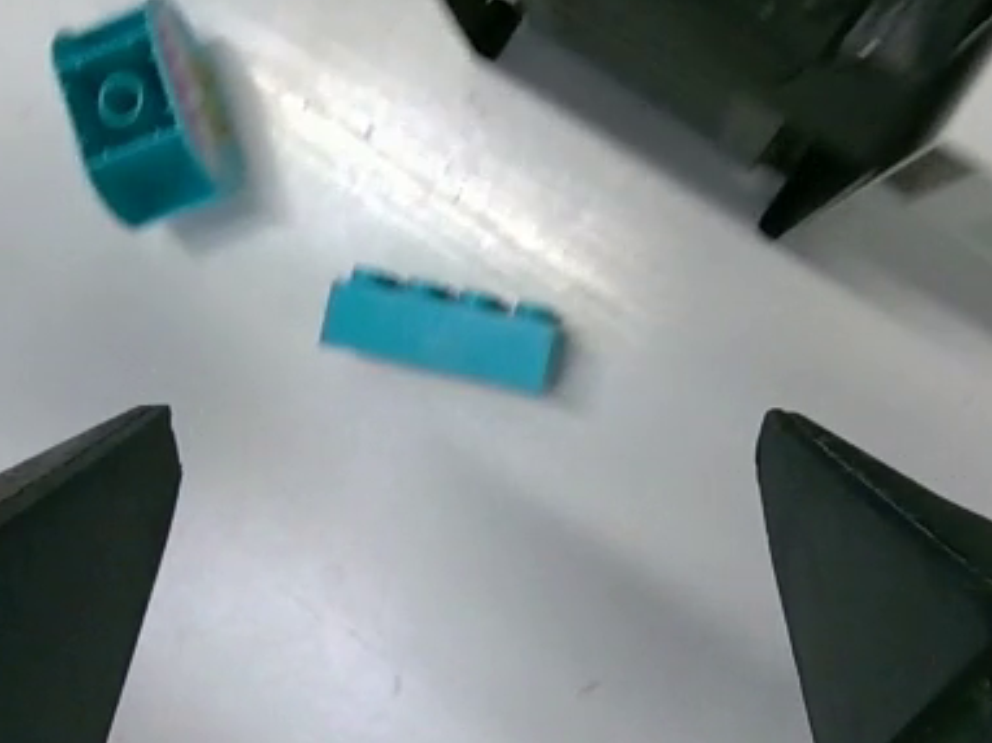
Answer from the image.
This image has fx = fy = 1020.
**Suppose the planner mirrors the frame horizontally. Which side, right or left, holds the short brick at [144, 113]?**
right

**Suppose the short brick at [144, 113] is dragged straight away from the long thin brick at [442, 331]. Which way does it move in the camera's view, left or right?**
left

